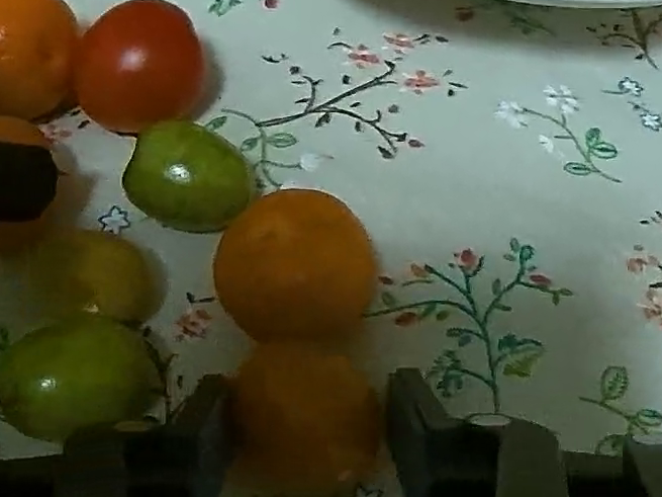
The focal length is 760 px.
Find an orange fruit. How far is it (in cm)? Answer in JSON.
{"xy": [295, 262], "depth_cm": 16.3}
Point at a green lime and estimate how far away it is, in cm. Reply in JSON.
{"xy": [189, 175], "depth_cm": 18.6}
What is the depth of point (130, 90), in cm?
20.5
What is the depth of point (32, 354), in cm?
15.5
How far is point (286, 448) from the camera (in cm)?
12.9
